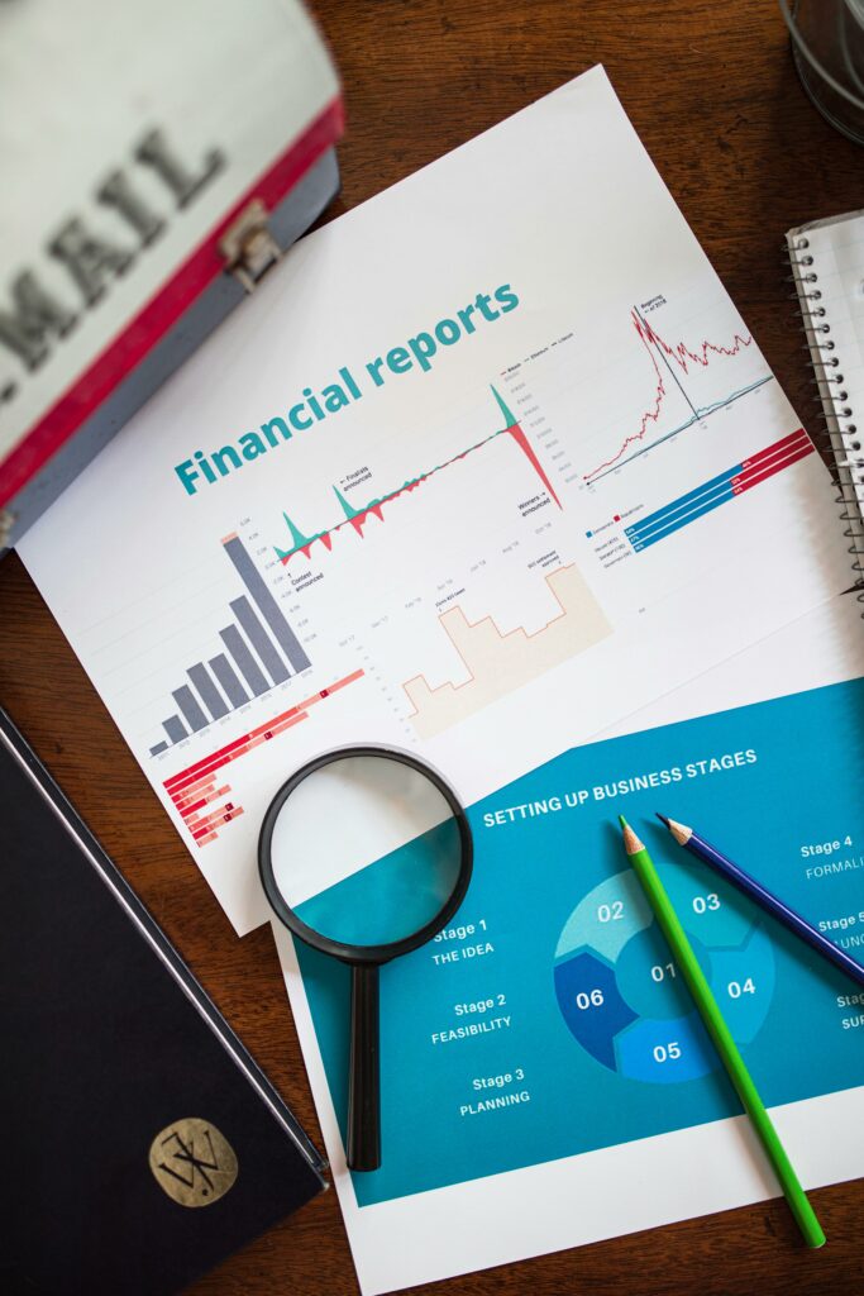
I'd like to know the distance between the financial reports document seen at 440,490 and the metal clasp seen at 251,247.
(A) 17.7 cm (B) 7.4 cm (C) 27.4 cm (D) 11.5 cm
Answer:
D
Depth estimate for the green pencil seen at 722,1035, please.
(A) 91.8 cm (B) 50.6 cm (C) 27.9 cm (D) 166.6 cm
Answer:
B
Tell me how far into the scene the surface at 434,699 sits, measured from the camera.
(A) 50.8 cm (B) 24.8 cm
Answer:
A
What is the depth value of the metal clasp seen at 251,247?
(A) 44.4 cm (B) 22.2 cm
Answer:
A
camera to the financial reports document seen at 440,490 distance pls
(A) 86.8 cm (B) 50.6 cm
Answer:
B
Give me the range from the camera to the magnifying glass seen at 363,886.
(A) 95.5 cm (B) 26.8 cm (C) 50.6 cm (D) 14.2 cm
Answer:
C
